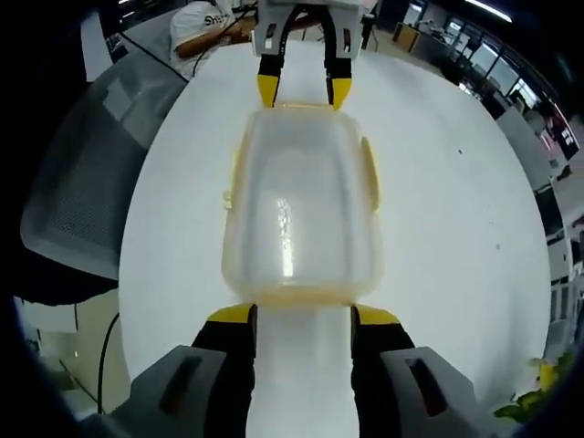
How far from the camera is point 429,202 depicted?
8.94 inches

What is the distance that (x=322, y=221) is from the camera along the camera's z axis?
199 millimetres

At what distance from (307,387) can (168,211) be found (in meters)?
0.255

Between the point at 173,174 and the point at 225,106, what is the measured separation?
0.150 meters

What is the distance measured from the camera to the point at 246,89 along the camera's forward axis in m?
0.291

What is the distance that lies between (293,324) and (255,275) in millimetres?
60

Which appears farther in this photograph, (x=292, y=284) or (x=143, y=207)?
(x=143, y=207)

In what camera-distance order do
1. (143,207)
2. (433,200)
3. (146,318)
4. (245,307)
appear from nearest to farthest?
(245,307) → (146,318) → (143,207) → (433,200)

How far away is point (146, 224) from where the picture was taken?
0.631 ft

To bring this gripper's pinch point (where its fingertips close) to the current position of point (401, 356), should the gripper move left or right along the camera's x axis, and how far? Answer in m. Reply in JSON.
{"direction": "right", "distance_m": 0.026}

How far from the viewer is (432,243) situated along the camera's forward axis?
206mm

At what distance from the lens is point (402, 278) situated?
189 millimetres

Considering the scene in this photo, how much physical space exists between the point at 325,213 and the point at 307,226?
0.024 meters

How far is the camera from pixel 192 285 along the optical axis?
17.4 centimetres

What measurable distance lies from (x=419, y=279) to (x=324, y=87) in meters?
0.359

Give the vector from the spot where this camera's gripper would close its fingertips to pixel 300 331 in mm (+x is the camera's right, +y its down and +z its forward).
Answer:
(-10, 51, 38)

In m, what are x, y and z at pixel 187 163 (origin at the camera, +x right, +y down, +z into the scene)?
(-0.152, -0.080, 0.226)

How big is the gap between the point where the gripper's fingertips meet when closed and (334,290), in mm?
52

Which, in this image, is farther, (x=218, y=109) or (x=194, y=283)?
(x=218, y=109)

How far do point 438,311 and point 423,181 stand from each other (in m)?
0.184

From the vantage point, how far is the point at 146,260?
0.177 meters

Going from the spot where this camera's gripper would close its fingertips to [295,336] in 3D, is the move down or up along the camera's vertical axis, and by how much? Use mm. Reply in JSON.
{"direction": "down", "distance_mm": 55}

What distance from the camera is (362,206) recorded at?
0.209m

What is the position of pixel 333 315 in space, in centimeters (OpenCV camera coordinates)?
(3.4, 9.2, 17.3)

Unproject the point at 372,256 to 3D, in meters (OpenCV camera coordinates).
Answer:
(0.079, 0.037, 0.196)

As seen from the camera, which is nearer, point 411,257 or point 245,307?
point 245,307

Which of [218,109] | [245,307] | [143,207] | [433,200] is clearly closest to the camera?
[245,307]
